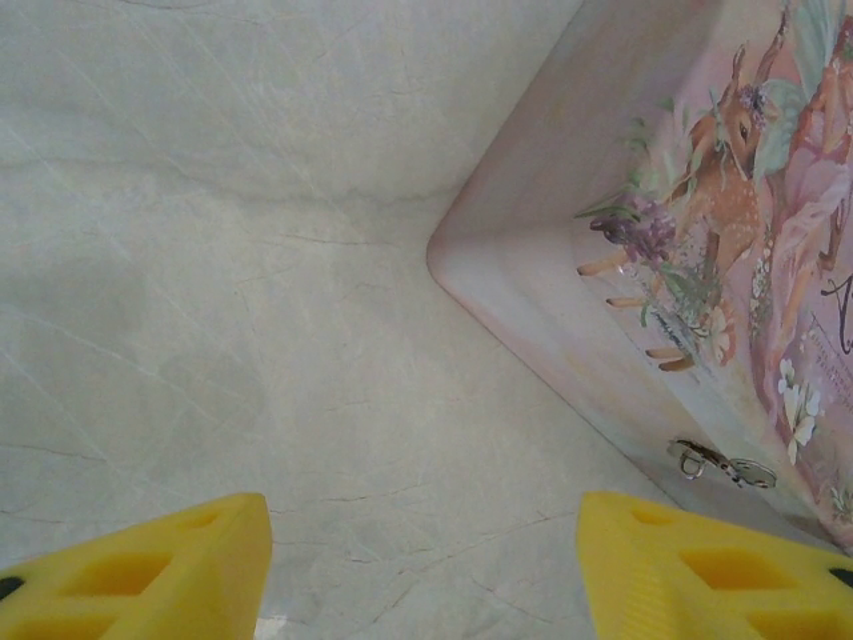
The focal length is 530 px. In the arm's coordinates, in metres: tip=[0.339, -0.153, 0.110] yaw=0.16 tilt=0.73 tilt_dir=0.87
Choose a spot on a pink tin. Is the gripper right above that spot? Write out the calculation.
Pink tin: pixel (747, 267)
Where the gripper would land: (263, 432)
Offset right in the image ≈ 0.119 m
Offset up in the image ≈ 0.051 m
Image right, in the arm's axes = (cos(yaw), sin(yaw)) = (cos(0.16), sin(0.16)) = (0.987, 0.159)
Image up, in the arm's axes = (-sin(yaw), cos(yaw)) = (-0.159, 0.987)
Move = offset right · image right + offset up · image up = 0.119 · (0.987, 0.159) + 0.051 · (-0.159, 0.987) = (0.109, 0.069) m
New position = tip + move = (0.339, -0.153) + (0.109, 0.069) = (0.448, -0.084) m
Length of the move = √(0.109² + 0.069²) = 0.129 m
Lined up (within 0.02 m)? 0.129 ≥ 0.02, so no
